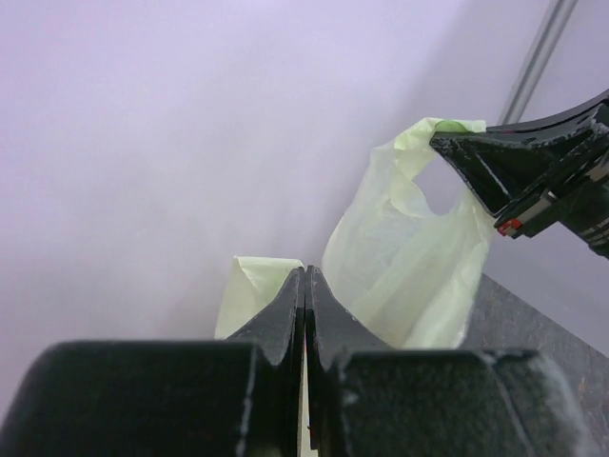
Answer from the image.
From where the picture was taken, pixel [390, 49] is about 16.4 inches away.
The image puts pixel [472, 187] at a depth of 11.5 inches.
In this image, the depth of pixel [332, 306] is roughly 4.2 inches.
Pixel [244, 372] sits 1.3 inches from the camera.
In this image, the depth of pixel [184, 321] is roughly 17.2 inches.
